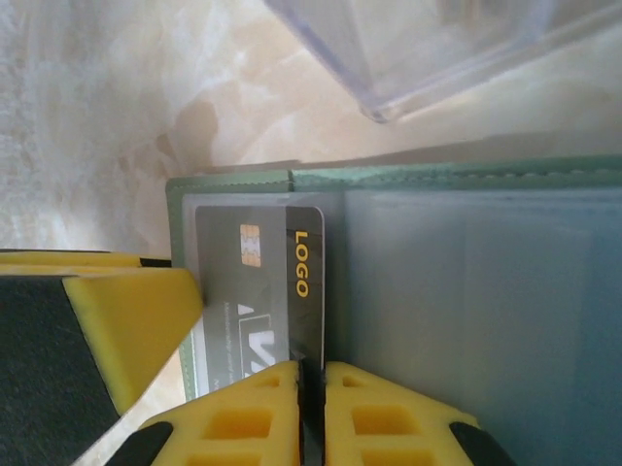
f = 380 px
the card holder at 467,320 horizontal side vs hand ... right
tool tip to the black credit card at 282,290 along axis ... 1.2 centimetres
lateral move to align with the black credit card at 282,290 ... 0.8 centimetres to the left
